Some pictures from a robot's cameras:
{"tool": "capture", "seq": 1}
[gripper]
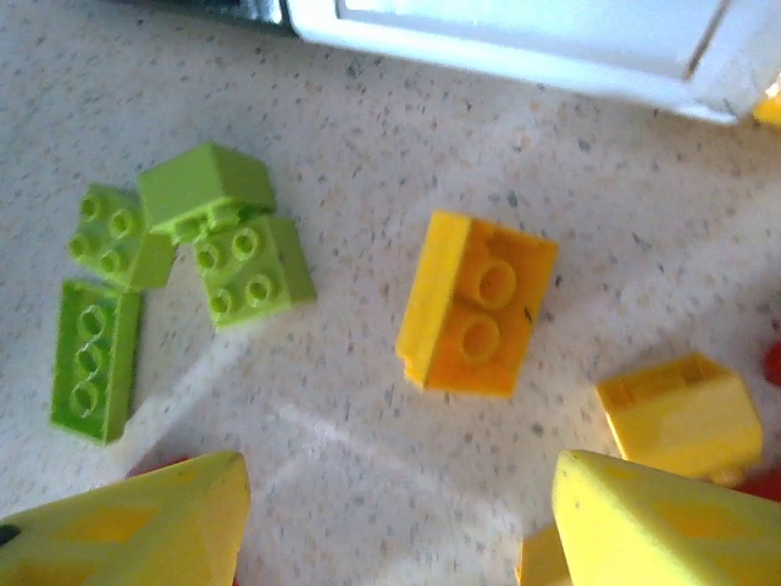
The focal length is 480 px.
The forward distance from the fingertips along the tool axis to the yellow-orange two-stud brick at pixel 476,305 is 5.0 cm.
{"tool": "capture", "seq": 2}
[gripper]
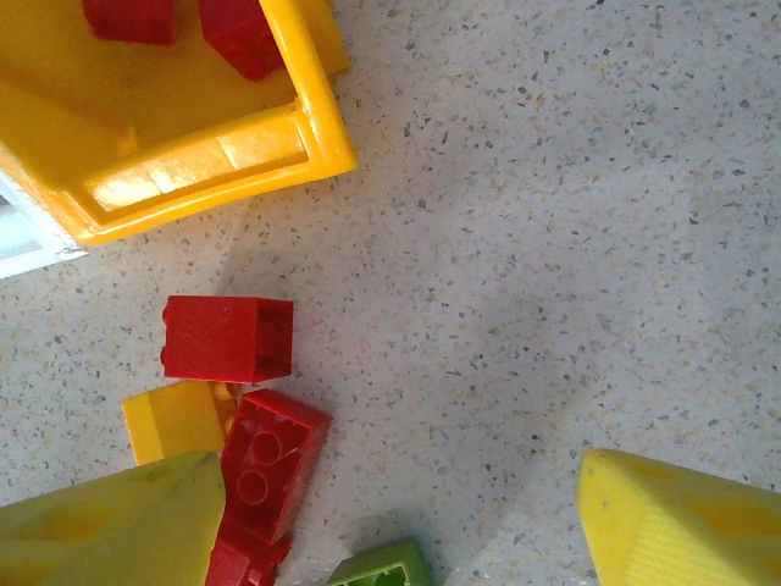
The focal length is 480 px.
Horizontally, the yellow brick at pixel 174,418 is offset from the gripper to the left.
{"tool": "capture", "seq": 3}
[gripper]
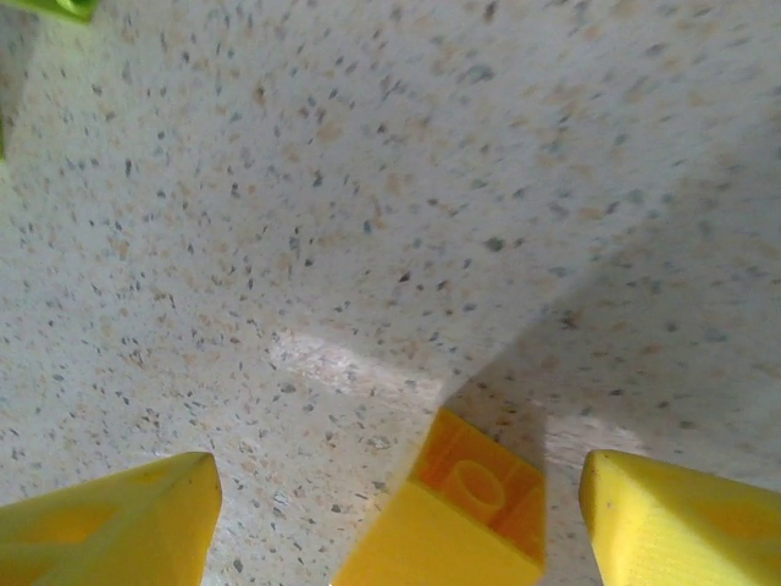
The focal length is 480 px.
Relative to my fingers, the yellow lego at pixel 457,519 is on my right.
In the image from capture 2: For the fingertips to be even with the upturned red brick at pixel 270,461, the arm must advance 6.5 cm.
